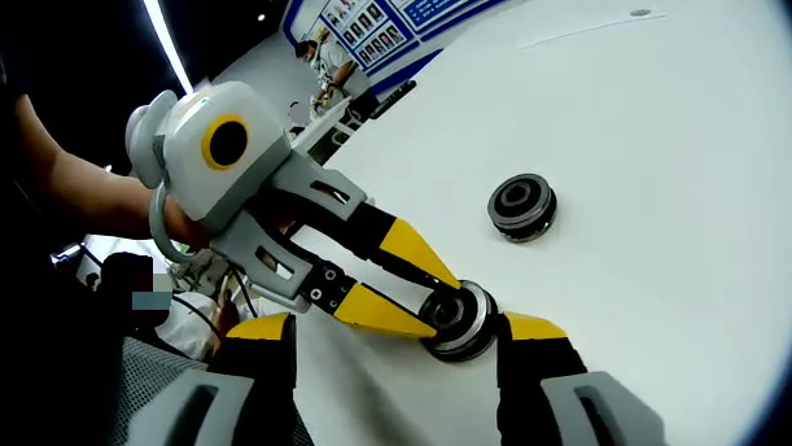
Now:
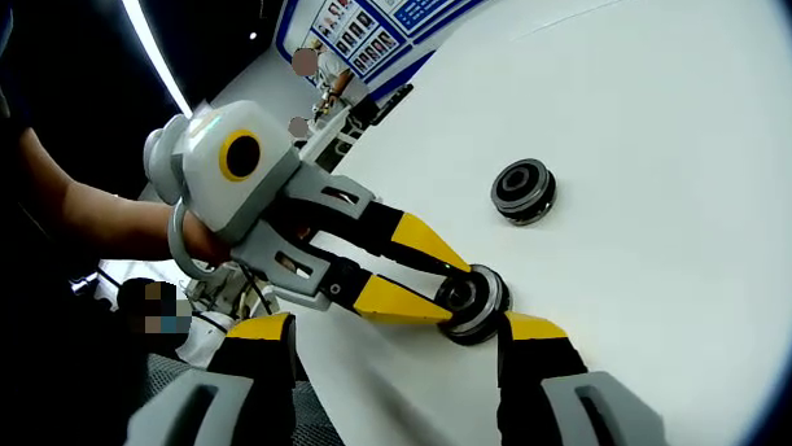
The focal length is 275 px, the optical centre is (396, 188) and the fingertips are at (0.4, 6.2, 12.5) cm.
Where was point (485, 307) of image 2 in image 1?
[472, 326]
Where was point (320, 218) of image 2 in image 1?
[307, 212]
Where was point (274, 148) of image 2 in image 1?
[263, 136]
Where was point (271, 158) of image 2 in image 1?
[259, 147]
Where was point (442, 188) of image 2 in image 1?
[437, 195]
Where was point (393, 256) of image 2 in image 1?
[381, 261]
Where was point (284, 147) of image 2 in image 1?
[274, 136]
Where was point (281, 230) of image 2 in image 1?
[265, 223]
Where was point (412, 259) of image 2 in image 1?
[400, 269]
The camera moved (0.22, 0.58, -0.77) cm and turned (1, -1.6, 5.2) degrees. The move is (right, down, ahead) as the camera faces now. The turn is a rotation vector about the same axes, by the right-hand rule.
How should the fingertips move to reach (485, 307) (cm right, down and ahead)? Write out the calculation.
Same point in image 1: (472, 326)
Lens distortion: too large to triangulate
Estimated depth ≈ 11.9 cm
Right of the camera ≈ 4.3 cm
Down from the camera ≈ 5.7 cm
From the fingertips = (right, down, depth) - fingertips = (4.3, 5.7, 11.9) - (0.4, 6.2, 12.5) = (3.9, -0.5, -0.6) cm
Would the fingertips close on that exact spot? maybe
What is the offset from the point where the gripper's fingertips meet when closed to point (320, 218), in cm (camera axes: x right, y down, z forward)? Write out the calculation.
Same point in image 1: (307, 212)
Lens distortion: small
Corrected for the turn = (307, 212) rotated by (-1, 1.6, -5.2) degrees = (318, 224)
Shift in y = 224 - 218 = 6 px, too small to triangulate
Estimated depth ≈ 16.5 cm
Right of the camera = (x - centre x) · depth / focal length = (320 - 396) · 16.5 / 275 = -4.6 cm
Down from the camera = (y - centre y) · depth / focal length = (218 - 188) · 16.5 / 275 = 1.8 cm
From the fingertips = (right, down, depth) - fingertips = (-4.6, 1.8, 16.5) - (0.4, 6.2, 12.5) = (-5.0, -4.4, 4.0) cm
Would the fingertips close on that exact spot? no
